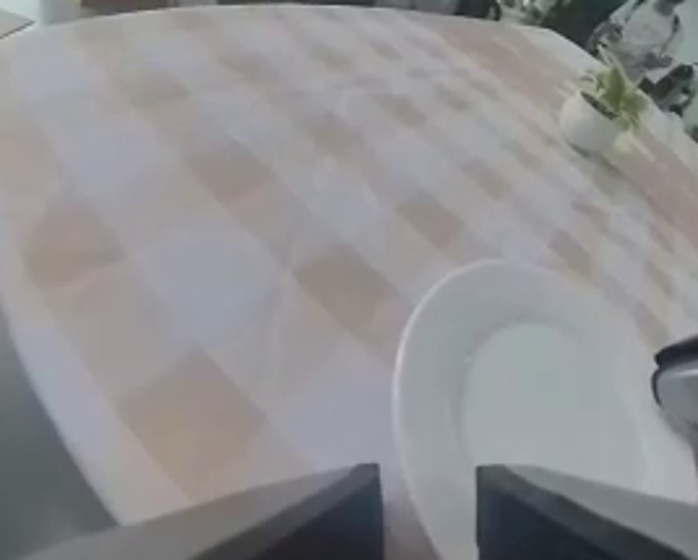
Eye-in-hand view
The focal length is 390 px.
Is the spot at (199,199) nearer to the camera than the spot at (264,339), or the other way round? Weighing the spot at (264,339) against the spot at (199,199) for camera distance, the nearer is the spot at (264,339).
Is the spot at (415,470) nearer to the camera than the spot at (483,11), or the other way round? Weighing the spot at (483,11) against the spot at (415,470) for camera distance, the nearer is the spot at (415,470).
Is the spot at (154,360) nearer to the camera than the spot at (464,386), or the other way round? Weighing the spot at (464,386) against the spot at (154,360) for camera distance, the nearer is the spot at (154,360).
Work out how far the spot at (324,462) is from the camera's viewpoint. The spot at (324,462) appears at a camera distance of 0.109 m.
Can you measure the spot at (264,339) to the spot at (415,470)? The direct distance between the spot at (264,339) and the spot at (415,470) works out to 0.064 m.
